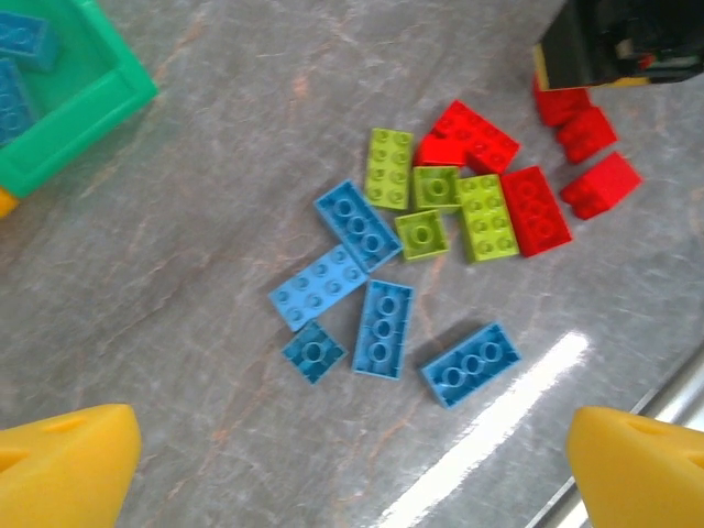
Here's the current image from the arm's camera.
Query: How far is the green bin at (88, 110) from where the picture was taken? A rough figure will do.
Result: 11in
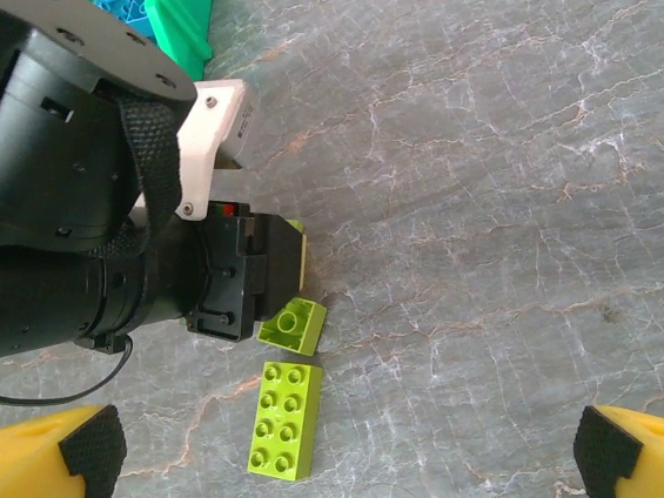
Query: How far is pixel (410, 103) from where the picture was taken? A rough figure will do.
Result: 13in
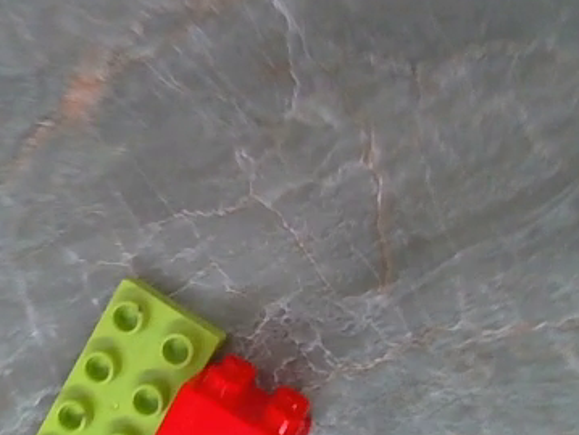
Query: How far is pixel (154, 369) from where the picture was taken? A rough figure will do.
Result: 6in
